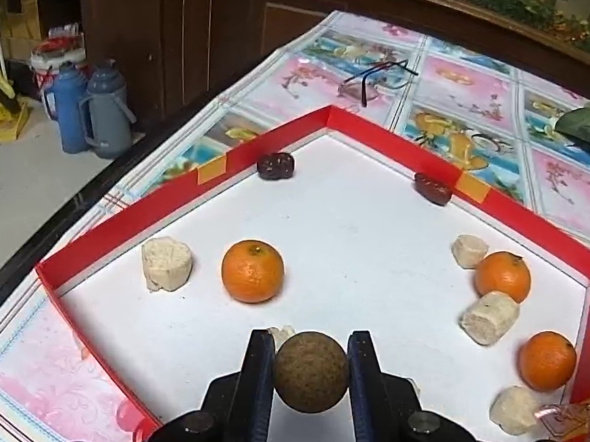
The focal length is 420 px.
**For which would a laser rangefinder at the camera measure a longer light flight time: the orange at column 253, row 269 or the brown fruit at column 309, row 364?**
The orange.

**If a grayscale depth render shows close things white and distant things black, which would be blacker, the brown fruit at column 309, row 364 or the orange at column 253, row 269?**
The orange.

